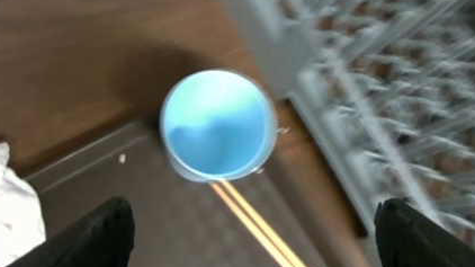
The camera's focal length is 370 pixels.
The lateral offset of the light blue cup from the gripper fingertips is 32 millimeters left.
The light blue cup has a depth from the camera of 299 millimeters.
